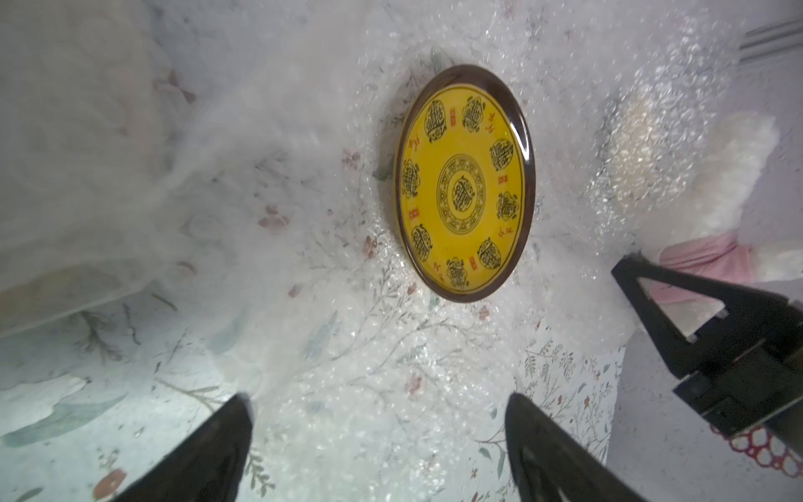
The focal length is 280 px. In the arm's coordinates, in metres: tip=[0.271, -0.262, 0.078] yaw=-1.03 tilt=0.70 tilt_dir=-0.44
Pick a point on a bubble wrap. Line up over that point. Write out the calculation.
Bubble wrap: at (347, 347)
Where the gripper would land: (308, 337)
Error right in the image ≈ 0.023 m
Error up in the image ≈ -0.010 m
Image right, in the arm's axes = (cos(yaw), sin(yaw)) = (cos(-1.03), sin(-1.03)) = (0.515, -0.857)
Image up, in the arm's axes = (-sin(yaw), cos(yaw)) = (0.857, 0.515)
Move = error right × image right + error up × image up = 0.023 × (0.515, -0.857) + (-0.010) × (0.857, 0.515) = (0.003, -0.025) m
Goal = tip + move = (0.271, -0.262) + (0.003, -0.025) = (0.274, -0.287) m
Distance to move = √(0.003² + (-0.025)²) = 0.025 m
Lined up before the move (within 0.02 m)? 0.025 ≥ 0.02, so no
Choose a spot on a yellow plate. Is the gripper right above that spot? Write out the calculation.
Yellow plate: at (464, 182)
Where the gripper would land: (308, 337)
Error right in the image ≈ 0.117 m
Error up in the image ≈ 0.085 m
Image right, in the arm's axes = (cos(yaw), sin(yaw)) = (cos(-1.03), sin(-1.03)) = (0.515, -0.857)
Image up, in the arm's axes = (-sin(yaw), cos(yaw)) = (0.857, 0.515)
Move = error right × image right + error up × image up = 0.117 × (0.515, -0.857) + 0.085 × (0.857, 0.515) = (0.133, -0.056) m
Goal = tip + move = (0.271, -0.262) + (0.133, -0.056) = (0.404, -0.318) m
Distance to move = √(0.133² + (-0.056)²) = 0.144 m
Lined up (within 0.02 m)? 0.144 ≥ 0.02, so no
